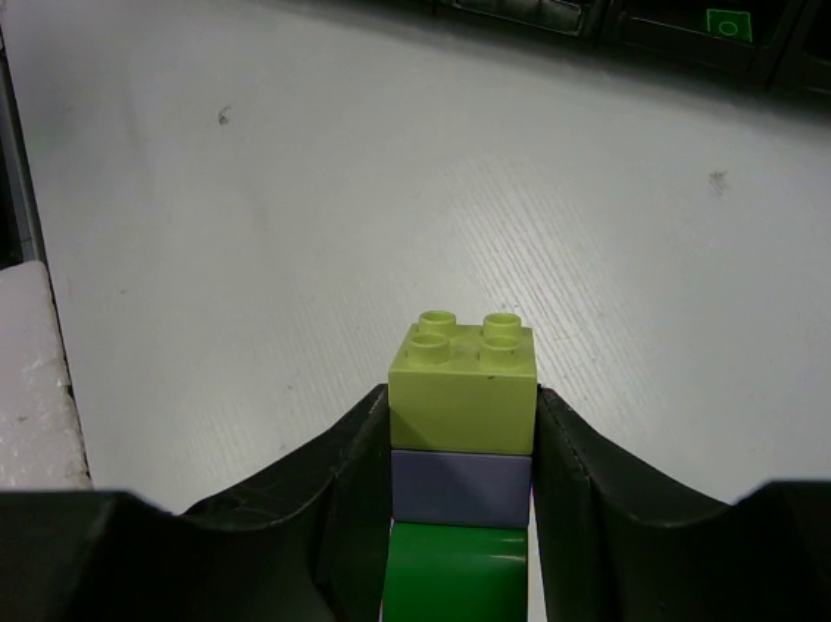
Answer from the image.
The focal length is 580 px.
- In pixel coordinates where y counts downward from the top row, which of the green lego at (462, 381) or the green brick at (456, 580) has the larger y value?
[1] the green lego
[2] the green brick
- 2
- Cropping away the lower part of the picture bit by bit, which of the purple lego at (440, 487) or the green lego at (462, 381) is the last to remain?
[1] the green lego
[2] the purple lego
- 1
